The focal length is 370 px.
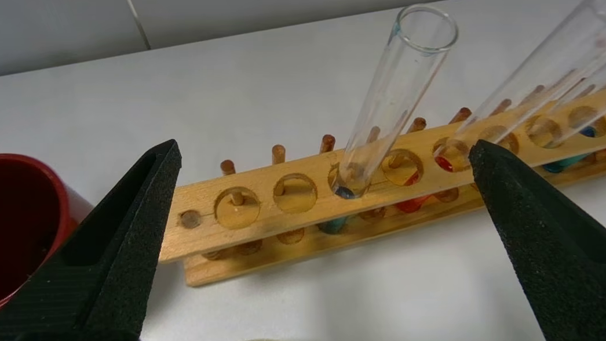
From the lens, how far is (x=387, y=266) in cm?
26.6

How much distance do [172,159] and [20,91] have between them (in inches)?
11.79

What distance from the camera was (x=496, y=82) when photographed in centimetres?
34.2

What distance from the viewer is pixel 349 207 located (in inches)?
7.48

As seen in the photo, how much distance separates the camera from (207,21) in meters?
0.34

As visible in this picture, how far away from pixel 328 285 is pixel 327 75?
0.18 m

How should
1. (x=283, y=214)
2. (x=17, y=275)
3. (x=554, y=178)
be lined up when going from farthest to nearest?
(x=554, y=178), (x=17, y=275), (x=283, y=214)

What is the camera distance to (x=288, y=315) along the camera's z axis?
0.25 meters

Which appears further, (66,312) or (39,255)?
(39,255)

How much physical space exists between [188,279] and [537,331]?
0.766ft

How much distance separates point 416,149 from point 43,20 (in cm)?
31.3

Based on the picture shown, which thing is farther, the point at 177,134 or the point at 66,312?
the point at 177,134

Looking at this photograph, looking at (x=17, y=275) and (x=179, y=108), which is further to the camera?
(x=179, y=108)

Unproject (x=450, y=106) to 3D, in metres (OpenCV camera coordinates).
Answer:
(0.129, -0.056, 0.328)

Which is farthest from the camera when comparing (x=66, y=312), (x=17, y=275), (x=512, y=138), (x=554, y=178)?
(x=554, y=178)

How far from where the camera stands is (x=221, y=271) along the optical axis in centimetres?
24.8

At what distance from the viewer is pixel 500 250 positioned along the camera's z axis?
27.4cm

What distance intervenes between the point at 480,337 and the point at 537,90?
0.17 meters

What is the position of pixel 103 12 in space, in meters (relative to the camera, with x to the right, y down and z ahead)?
(-0.168, -0.133, 0.308)

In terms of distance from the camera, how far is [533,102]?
15.5 cm

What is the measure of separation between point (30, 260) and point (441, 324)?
0.28 meters

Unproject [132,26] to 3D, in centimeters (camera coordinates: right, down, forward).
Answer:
(-15.2, -12.8, 32.8)

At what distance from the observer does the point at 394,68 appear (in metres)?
0.12
